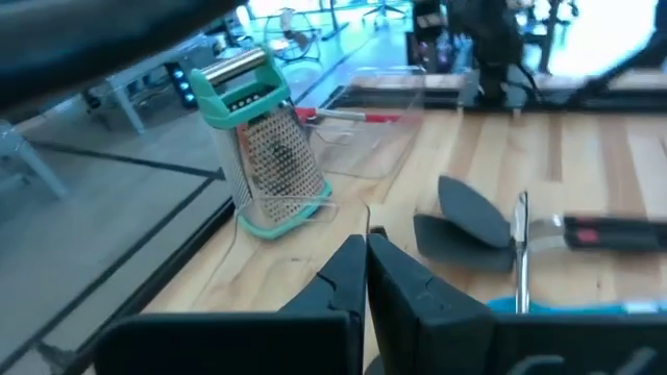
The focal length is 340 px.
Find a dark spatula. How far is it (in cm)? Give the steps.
Location: (469, 209)
Edges: (438, 189), (510, 238)
Size in the image = √((510 - 438)² + (238 - 189)²) = 87 px
Physical size ≈ 10.6 cm
Distance from the camera = focal length · physical size / size in the image = 340 · 10.6 / 87 = 41.4 cm
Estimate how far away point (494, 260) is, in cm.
38.7
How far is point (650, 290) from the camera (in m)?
0.351
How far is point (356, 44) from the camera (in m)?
3.894
